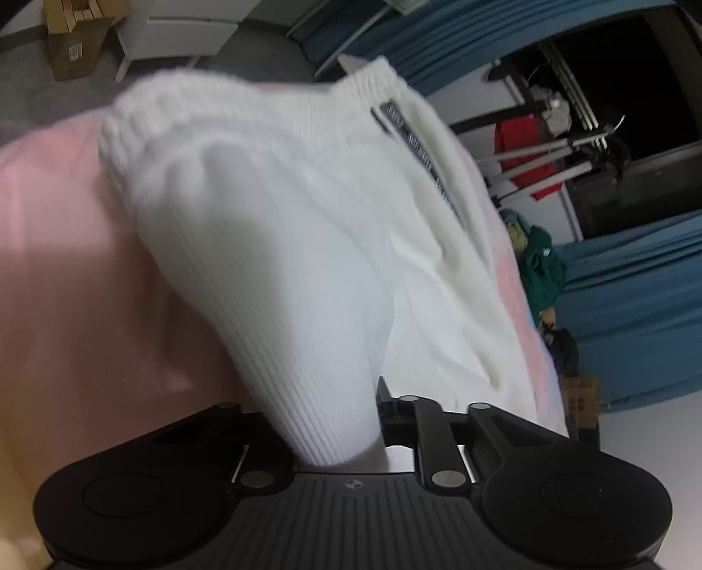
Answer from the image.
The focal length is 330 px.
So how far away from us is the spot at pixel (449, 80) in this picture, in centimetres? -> 138.1
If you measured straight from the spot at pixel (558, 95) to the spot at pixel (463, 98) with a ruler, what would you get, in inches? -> 34.5
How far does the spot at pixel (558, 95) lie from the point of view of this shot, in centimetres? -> 156.8
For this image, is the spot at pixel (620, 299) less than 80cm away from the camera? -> no
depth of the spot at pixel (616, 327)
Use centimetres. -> 157.7
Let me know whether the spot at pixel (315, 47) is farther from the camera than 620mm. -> yes
